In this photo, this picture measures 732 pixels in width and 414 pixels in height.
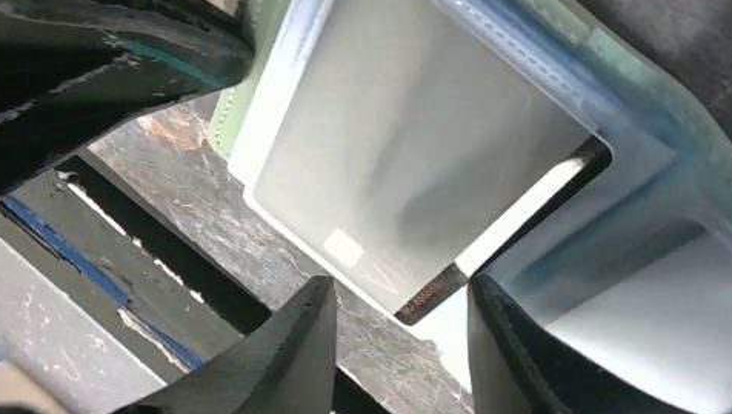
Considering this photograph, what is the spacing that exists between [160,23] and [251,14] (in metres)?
0.030

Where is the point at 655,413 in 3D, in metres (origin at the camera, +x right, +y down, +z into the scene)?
(0.032, 0.023, 0.072)

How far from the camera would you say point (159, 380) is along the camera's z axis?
368 millimetres

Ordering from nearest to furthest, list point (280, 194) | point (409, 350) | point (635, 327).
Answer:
1. point (635, 327)
2. point (280, 194)
3. point (409, 350)

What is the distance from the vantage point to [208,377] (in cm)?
9.0

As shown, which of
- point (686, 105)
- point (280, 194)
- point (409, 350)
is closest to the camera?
point (686, 105)

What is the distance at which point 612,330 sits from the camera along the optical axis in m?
0.126

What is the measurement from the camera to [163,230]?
0.863 ft

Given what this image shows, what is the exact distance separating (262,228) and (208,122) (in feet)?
0.124

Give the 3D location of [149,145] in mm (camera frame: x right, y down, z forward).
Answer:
(-69, -20, 219)

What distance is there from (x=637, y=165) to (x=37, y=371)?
580mm

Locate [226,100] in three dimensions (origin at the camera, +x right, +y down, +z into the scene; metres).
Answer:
(-0.035, -0.027, 0.172)

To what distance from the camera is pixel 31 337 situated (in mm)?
491

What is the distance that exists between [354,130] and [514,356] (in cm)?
6.2

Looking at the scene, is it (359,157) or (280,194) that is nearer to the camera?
(359,157)

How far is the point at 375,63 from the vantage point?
0.124 m

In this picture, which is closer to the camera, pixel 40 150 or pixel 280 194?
pixel 40 150

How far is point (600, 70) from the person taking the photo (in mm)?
100

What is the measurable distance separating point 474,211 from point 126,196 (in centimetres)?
17.7

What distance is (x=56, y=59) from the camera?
0.119m

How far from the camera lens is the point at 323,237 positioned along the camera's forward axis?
16.8 centimetres

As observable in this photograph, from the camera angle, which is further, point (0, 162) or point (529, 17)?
point (0, 162)

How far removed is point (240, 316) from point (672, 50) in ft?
0.671
